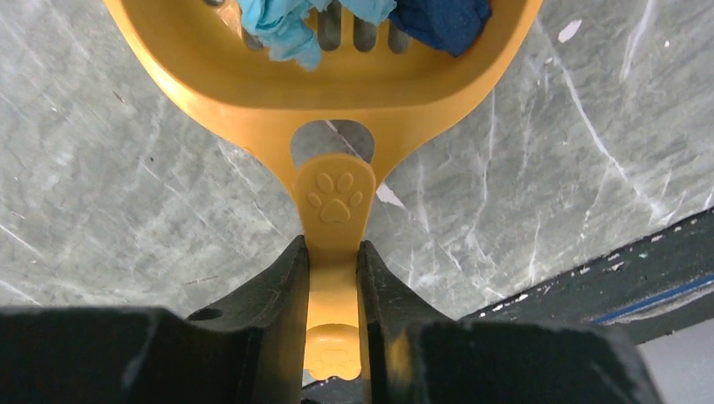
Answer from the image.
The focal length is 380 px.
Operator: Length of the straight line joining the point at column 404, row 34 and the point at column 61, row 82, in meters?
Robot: 0.111 m
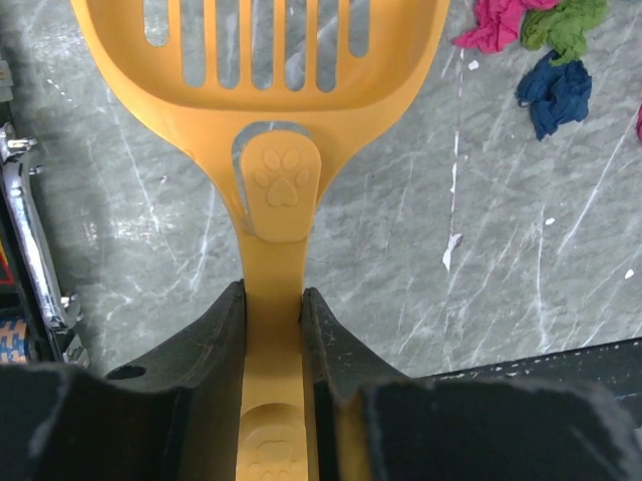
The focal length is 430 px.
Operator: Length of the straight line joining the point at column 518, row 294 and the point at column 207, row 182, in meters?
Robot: 0.272 m
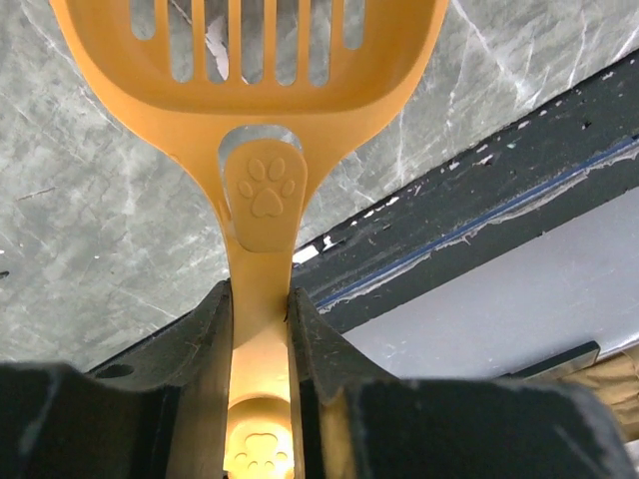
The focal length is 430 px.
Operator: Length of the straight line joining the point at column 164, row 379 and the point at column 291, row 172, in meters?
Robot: 0.064 m
